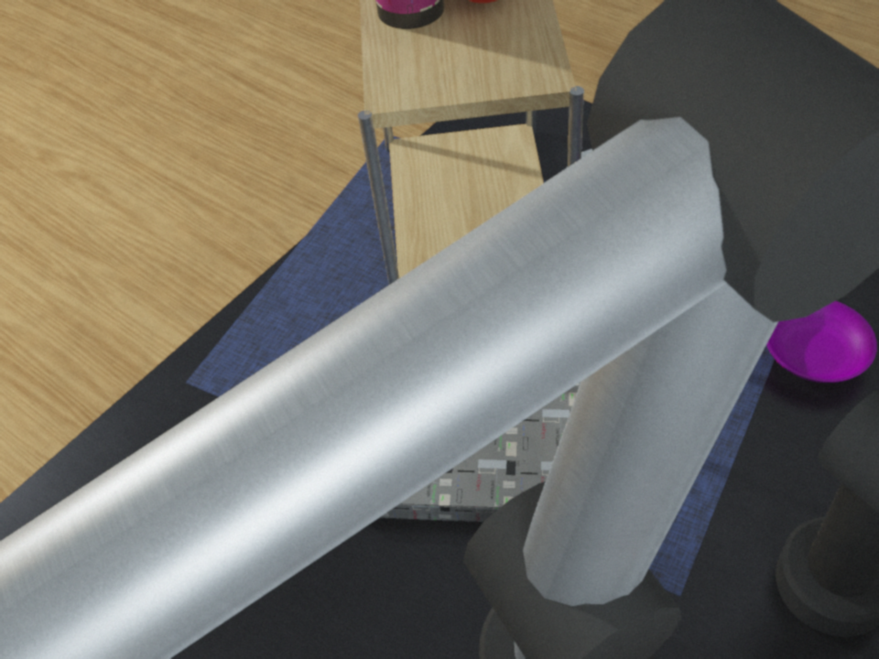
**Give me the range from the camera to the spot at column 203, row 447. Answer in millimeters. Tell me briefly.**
Maybe 364 mm.

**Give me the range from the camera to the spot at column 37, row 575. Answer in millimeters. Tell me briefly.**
Maybe 356 mm.

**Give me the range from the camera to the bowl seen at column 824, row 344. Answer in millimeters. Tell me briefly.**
Maybe 918 mm.

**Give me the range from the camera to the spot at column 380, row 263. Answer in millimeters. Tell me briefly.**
Maybe 1035 mm.

